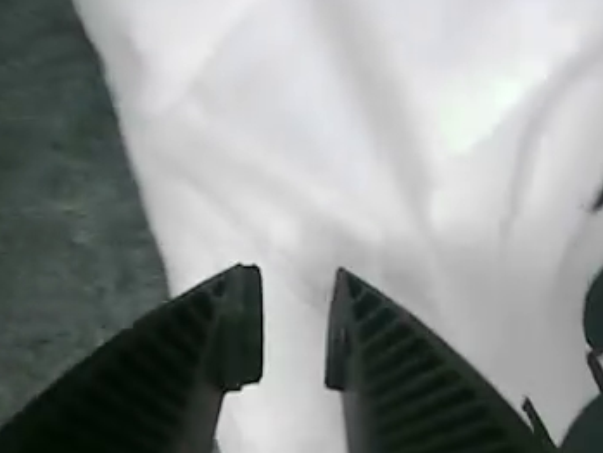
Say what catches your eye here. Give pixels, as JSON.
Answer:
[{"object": "white shirt", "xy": [401, 94]}]

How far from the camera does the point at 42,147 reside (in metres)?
0.172

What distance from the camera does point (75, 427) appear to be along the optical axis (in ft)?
0.308

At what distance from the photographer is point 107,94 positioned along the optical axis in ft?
0.555

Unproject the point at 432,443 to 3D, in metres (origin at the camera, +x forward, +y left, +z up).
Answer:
(0.095, -0.016, -0.026)

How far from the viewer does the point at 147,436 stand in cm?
9.5

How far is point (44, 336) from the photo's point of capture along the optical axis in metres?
0.183

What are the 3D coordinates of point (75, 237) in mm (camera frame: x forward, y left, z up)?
(178, 51, -2)

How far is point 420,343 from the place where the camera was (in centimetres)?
11.4

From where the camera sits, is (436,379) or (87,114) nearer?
(436,379)

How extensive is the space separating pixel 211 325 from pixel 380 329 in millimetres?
25

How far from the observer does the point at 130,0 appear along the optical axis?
0.491ft

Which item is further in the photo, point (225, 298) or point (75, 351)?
point (75, 351)

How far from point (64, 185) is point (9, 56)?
3.0 centimetres

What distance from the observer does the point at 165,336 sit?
112 millimetres

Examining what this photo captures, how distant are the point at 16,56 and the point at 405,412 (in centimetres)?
11.6
